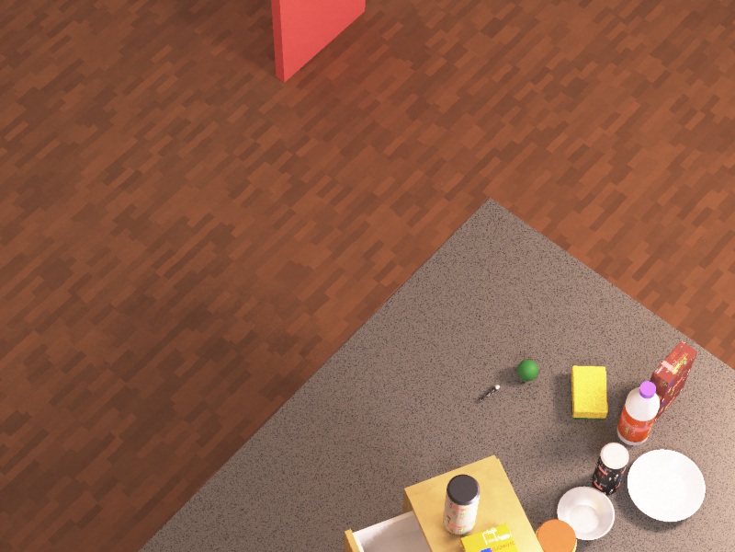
**Question:** How much deeper does the bottle at (638, 414) sit in the image than the can at (460, 504)?
**Answer:** The bottle at (638, 414) sits 49 cm further back.

**Question:** So how far away from us is the point at (512, 464) in this picture?
**Answer:** About 307 cm from the camera.

**Question:** what depth is the plate at (666, 485) at
**Answer:** Its depth is about 304 cm.

**Question:** Let me know the depth of the bowl at (586, 512).
**Answer:** The camera is 301 cm from the bowl at (586, 512).

**Question:** Depth of the point at (691, 366) from the viewer?
**Answer:** Around 306 cm.

